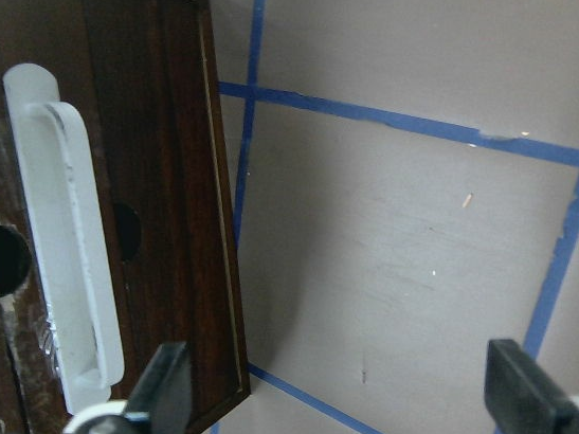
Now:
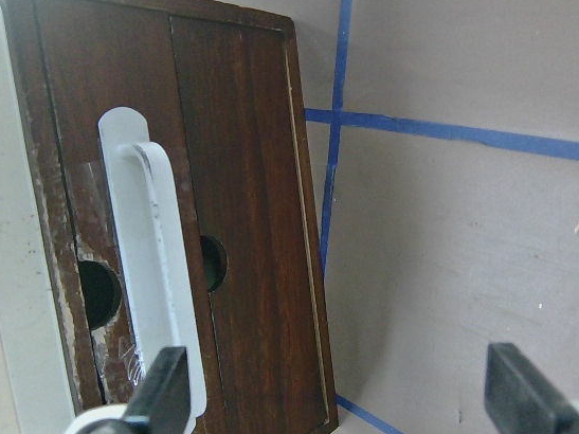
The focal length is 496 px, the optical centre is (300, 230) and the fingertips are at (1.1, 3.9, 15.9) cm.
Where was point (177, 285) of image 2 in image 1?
[93, 251]
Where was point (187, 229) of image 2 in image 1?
[101, 195]
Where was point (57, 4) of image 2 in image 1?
out of view
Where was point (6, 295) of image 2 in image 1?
out of view
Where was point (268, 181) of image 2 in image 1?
[183, 151]
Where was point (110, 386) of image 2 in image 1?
[21, 356]
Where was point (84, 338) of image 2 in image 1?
out of view
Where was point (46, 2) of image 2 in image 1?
out of view
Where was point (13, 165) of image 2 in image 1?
out of view
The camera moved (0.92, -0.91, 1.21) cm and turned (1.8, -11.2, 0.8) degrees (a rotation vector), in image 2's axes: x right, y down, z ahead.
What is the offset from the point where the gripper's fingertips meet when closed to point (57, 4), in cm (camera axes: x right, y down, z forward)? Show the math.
Same point in image 1: out of view, so can't triangulate
Depth ≈ 25.5 cm
Right of the camera = (x - centre x) · depth / focal length = (57 - 300) · 25.5 / 496 = -12.5 cm
Down from the camera = (y - centre y) · depth / focal length = (4 - 230) · 25.5 / 496 = -11.6 cm
From the fingertips = (right, down, depth) - fingertips = (-12.5, -11.6, 25.5) - (1.1, 3.9, 15.9) = (-13.6, -15.5, 9.6) cm
Between the fingers? no
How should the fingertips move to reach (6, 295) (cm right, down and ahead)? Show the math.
Same point in image 1: out of view, so can't triangulate
Depth ≈ 24.4 cm
Right of the camera = (x - centre x) · depth / focal length = (6 - 300) · 24.4 / 496 = -14.5 cm
Down from the camera = (y - centre y) · depth / focal length = (295 - 230) · 24.4 / 496 = 3.2 cm
From the fingertips = (right, down, depth) - fingertips = (-14.5, 3.2, 24.4) - (1.1, 3.9, 15.9) = (-15.6, -0.7, 8.5) cm
Between the fingers? no
